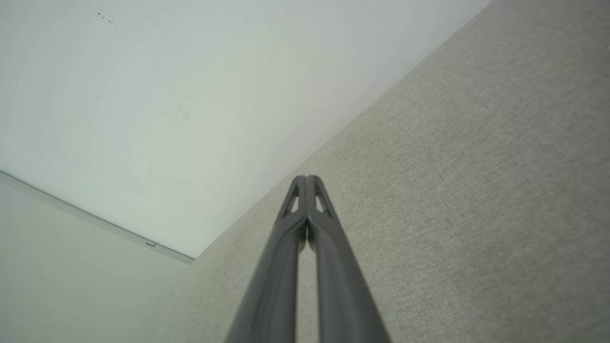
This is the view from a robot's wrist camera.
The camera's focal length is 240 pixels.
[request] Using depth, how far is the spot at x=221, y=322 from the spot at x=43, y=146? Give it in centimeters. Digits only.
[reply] 83.6
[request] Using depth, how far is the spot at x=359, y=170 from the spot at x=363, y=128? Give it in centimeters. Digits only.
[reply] 9.4
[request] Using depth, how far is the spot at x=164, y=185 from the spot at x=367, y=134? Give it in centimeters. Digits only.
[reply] 70.8
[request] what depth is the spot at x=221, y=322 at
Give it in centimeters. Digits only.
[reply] 33.3
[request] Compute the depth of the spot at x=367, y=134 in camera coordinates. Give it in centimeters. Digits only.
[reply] 34.5
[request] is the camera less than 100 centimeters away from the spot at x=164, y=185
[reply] yes
